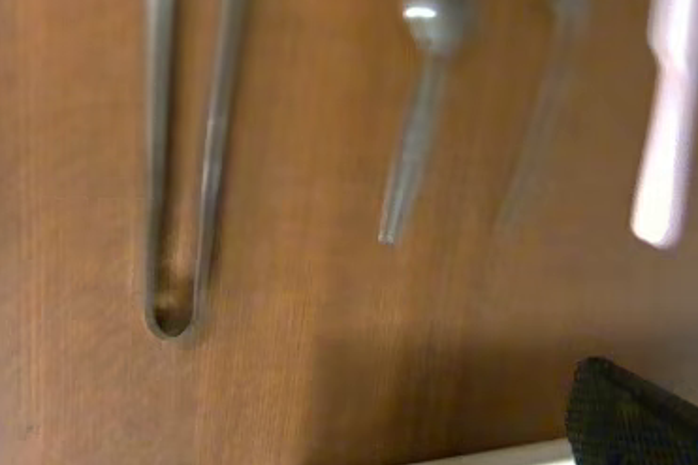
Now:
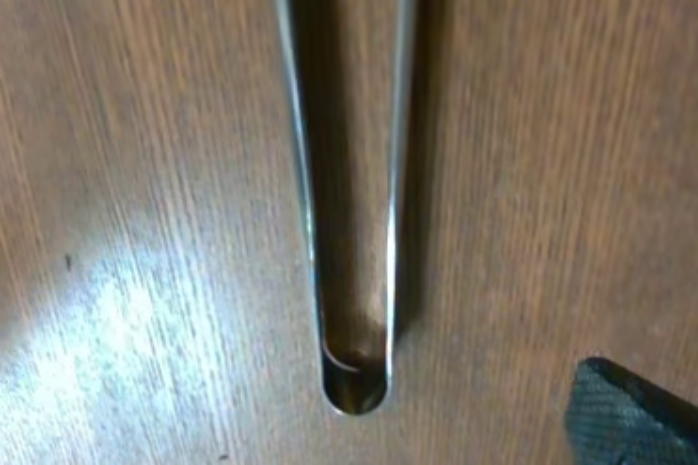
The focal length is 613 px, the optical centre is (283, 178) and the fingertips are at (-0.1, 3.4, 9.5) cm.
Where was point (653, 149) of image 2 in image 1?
[345, 146]
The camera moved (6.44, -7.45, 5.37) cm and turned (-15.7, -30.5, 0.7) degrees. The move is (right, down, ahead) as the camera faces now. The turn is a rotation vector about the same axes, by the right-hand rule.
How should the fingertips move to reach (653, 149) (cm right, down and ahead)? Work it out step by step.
Same point in image 1: (345, 146)
Lens distortion: small
Without the rotation = (345, 146) rotated by (15.7, 30.5, -0.7) degrees = (752, -68)
Parallax in y = -68 - 149 = -217 px
Pixels from centre = -68 - 178 = -246 px
Depth = (focal length · move down - pixels from centre · move ahead) / parallax = (613 · (-7.45) - (-246) · 5.37) / (-217) = (-4566.85 - (-1321.02)) / (-217) = -3245.83 / (-217) = 15.0 cm
Right of the camera = (x - centre x) · depth / focal length = (653 - 283) · 15.0 / 613 = 9.1 cm
Down from the camera = (y - centre y) · depth / focal length = (149 - 178) · 15.0 / 613 = -0.7 cm
Offset = (right, down, depth) - fingertips = (9.1, -0.7, 15.0) - (-0.1, 3.4, 9.5) = (9.2, -4.1, 5.5) cm
Between the fingers? no
